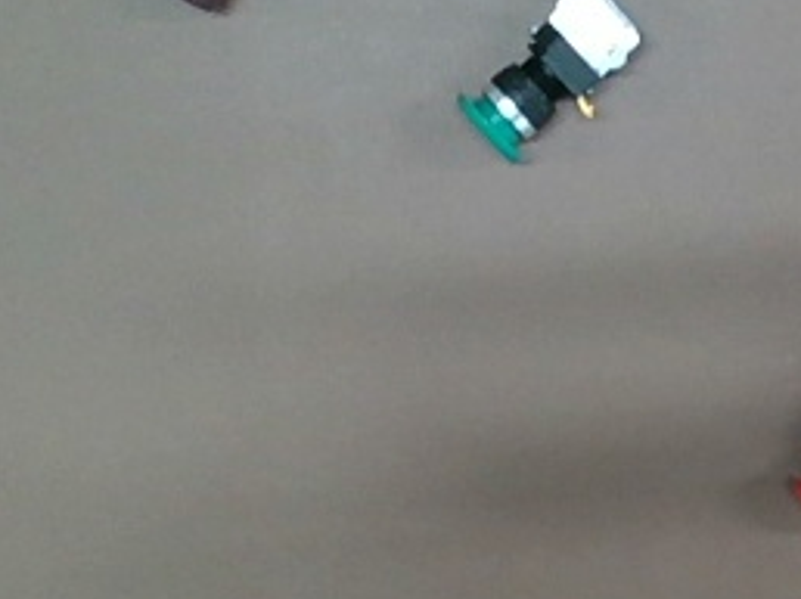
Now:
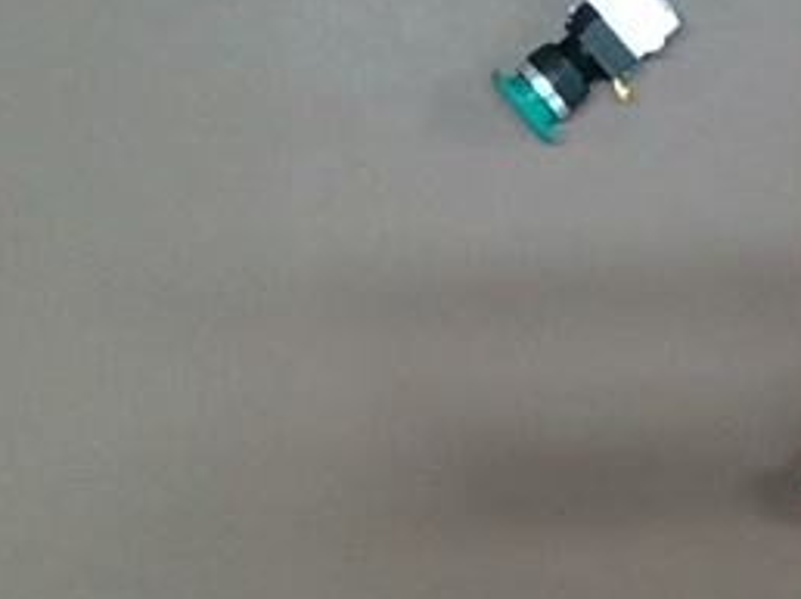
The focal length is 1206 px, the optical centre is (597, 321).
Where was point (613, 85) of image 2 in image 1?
[577, 103]
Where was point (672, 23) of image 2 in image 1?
[633, 39]
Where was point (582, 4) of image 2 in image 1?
[543, 24]
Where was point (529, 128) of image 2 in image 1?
[496, 150]
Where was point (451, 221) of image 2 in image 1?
[424, 244]
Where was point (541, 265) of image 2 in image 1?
[516, 284]
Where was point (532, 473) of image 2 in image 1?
[515, 490]
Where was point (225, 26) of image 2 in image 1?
[191, 60]
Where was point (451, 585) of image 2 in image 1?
out of view
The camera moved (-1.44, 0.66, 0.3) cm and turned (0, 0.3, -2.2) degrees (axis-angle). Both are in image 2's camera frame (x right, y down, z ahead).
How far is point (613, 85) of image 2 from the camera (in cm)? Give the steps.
In image 1: (577, 103)
Lens distortion: small
Corrected for the turn = (577, 103) rotated by (0, -0.3, 2.2) degrees = (579, 102)
Parallax in x = 579 - 613 = -34 px
Pixels from centre = 579 - 597 = -18 px
Depth = (focal length × move right - pixels from centre × move ahead) / parallax = (1206 × (-1.44) - (-18) × 0.3) / (-34) = (-1736.64 - (-5.4)) / (-34) = -1731.24 / (-34) = 50.9 cm
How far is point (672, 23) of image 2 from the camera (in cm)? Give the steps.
In image 1: (633, 39)
Lens distortion: small
Corrected for the turn = (633, 39) rotated by (0, -0.3, 2.2) degrees = (637, 41)
Parallax in x = 637 - 672 = -35 px
Pixels from centre = 637 - 597 = 40 px
Depth = (focal length × move right - pixels from centre × move ahead) / parallax = (1206 × (-1.44) - 40 × 0.3) / (-35) = (-1736.64 - 12) / (-35) = -1748.64 / (-35) = 50.0 cm
